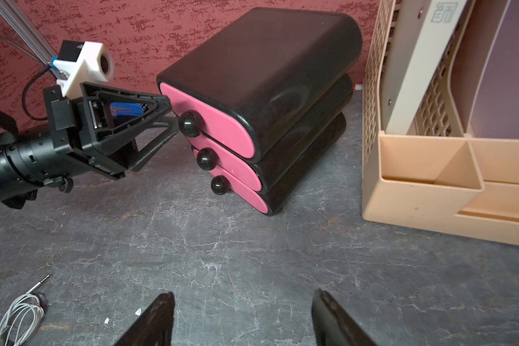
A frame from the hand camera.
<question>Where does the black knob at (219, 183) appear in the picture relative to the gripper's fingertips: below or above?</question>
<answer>above</answer>
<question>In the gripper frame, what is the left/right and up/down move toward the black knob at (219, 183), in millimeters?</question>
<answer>34 millimeters to the left, 61 millimeters down</answer>
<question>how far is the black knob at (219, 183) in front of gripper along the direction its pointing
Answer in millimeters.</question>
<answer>238 millimeters</answer>
